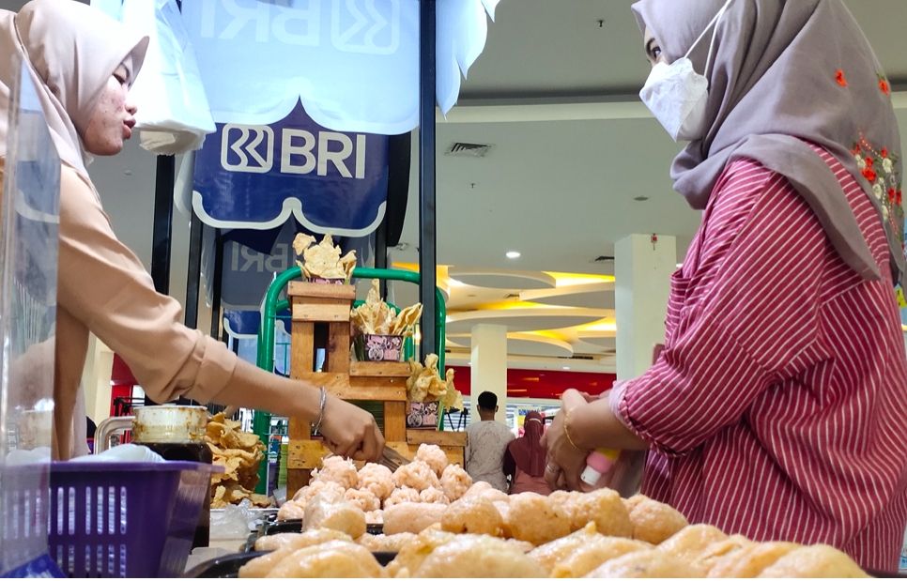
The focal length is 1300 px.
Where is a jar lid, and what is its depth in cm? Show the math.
Position in the image: (169, 423)
Edges: (132, 426), (207, 421)
Span in the image = sqrt((207 - 132)**2 + (426 - 421)**2) = 75 px
True span ~ 9.5 cm
Distance = focal length * true span / span in the image = 1300 * 9.5 / 75 = 164.7 cm
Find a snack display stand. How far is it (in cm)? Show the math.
Position in the image: (343, 367)
Edges: (284, 271), (408, 457)
Span in the image = sqrt((408 - 284)**2 + (457 - 271)**2) = 224 px
True span ~ 43.0 cm
Distance = focal length * true span / span in the image = 1300 * 43.0 / 224 = 249.6 cm
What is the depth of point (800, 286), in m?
1.732
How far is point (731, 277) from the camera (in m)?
1.742
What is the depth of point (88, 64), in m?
2.080
